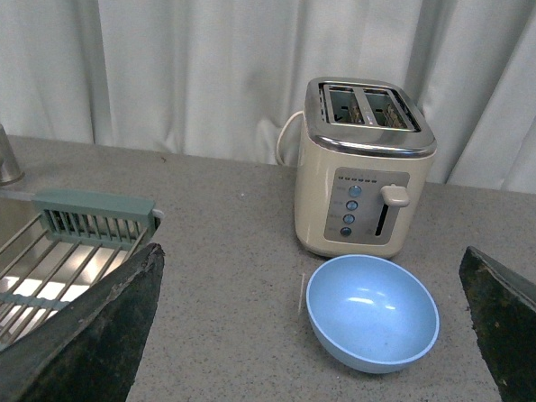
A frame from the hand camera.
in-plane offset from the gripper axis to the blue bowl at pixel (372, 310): Right 10.4 cm, down 26.5 cm
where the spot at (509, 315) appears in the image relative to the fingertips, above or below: Below
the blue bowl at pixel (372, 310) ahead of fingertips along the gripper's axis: 21.5 cm
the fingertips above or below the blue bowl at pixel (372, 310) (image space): Above
